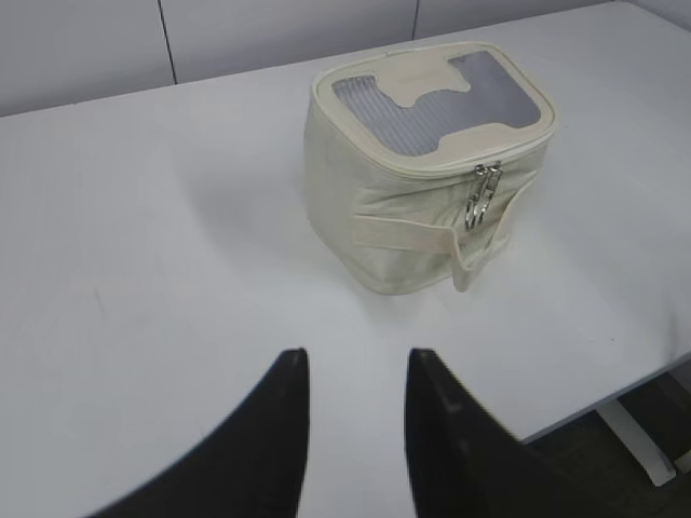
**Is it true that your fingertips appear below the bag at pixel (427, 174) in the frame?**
Yes.

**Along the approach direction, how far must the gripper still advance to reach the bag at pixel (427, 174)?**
25.6cm.

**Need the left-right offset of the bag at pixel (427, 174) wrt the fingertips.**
5.1cm right.

